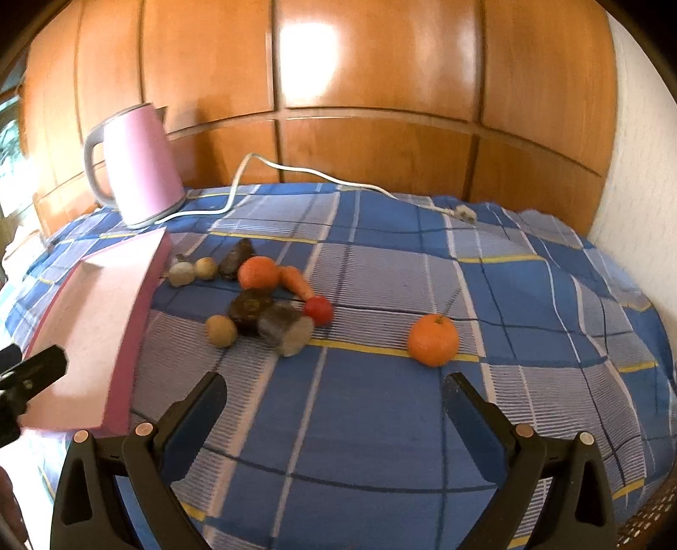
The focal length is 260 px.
The plug seen at column 465, row 213 vs the red tomato seen at column 319, row 309: how much deeper into the scene is the first? Answer in m. Format: JSON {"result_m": 0.163}
What's the distance to the carrot seen at column 297, row 282 from the camera position? Answer in m. Format: JSON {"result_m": 0.247}
Depth of the lone orange seen at column 434, row 339 from the viewer? Answer in m. Format: JSON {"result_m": 0.174}
The lone orange seen at column 434, row 339 to pixel column 212, row 380, how far? Answer in m. Format: JSON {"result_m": 0.147}
Of pixel column 420, row 370 and pixel column 348, row 471, which one is farther from the camera? Format: JSON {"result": "pixel column 420, row 370"}
Given pixel column 212, row 380 and pixel column 231, row 266, return the one closer to the camera. Format: JSON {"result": "pixel column 212, row 380"}
